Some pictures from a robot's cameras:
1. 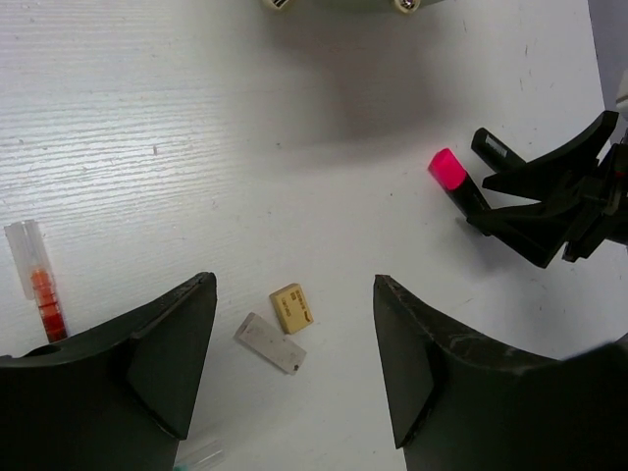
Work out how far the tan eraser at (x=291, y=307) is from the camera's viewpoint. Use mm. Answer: 286 millimeters
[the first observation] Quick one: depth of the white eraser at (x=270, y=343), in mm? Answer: 278 millimeters
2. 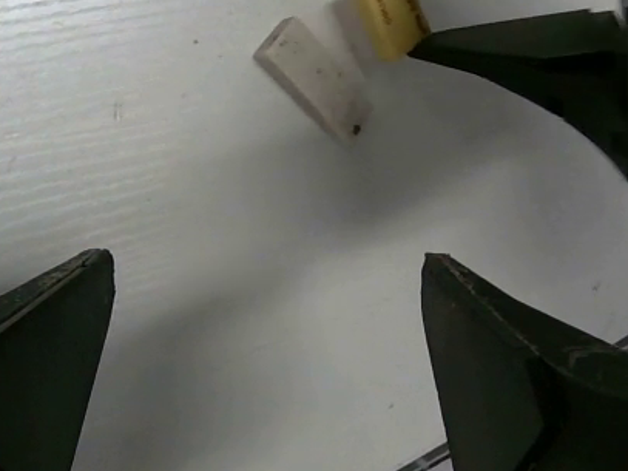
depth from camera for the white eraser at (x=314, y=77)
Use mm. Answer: 239 millimeters
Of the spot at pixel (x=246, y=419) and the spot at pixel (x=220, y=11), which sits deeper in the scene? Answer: the spot at pixel (x=246, y=419)
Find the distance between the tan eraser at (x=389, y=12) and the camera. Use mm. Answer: 234 millimeters
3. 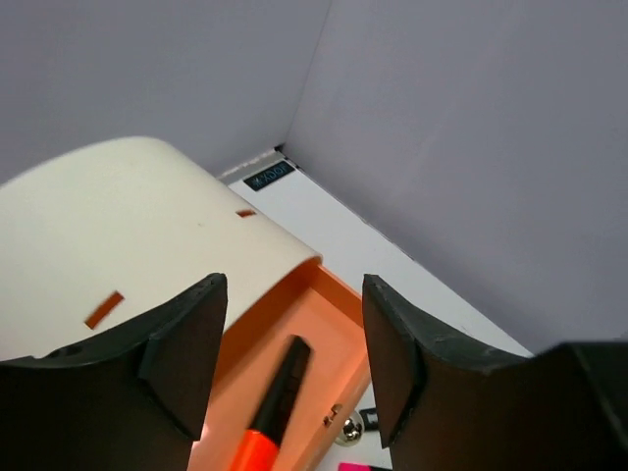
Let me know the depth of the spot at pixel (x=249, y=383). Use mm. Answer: 267 millimeters
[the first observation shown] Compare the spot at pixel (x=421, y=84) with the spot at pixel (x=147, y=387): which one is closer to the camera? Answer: the spot at pixel (x=147, y=387)
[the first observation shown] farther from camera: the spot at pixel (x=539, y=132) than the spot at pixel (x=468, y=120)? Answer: yes
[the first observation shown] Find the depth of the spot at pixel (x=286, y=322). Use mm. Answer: 283 millimeters
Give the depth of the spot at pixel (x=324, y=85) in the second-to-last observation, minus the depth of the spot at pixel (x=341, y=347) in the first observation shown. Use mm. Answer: -78 millimeters
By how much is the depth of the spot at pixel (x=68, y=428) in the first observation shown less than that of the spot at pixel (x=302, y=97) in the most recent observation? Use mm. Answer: 642 millimeters
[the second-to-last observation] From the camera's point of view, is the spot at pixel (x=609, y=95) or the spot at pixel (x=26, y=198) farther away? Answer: the spot at pixel (x=26, y=198)
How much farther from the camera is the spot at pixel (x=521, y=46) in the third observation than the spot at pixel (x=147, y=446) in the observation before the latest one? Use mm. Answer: 234 millimeters
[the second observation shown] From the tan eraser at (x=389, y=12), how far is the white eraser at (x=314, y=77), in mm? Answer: 39 millimeters
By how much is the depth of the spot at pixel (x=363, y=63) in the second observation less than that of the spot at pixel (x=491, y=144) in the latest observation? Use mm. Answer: 286 millimeters
